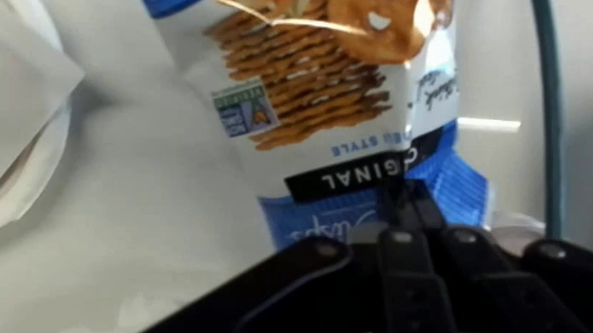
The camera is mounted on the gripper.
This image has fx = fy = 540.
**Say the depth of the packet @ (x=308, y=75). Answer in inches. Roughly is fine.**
6 inches.

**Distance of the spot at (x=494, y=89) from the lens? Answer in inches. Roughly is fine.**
12 inches.

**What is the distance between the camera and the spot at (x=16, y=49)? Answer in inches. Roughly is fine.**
9 inches.

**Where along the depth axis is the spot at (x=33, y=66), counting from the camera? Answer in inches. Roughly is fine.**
9 inches.

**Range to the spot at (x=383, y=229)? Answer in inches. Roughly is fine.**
6 inches.

